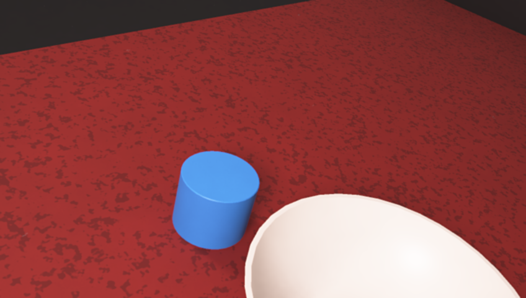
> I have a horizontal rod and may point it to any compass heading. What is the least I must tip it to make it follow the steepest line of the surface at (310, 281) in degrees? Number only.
35
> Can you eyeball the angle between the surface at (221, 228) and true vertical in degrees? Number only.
0
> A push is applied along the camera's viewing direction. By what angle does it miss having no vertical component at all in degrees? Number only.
34
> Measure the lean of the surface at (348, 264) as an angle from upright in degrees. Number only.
50
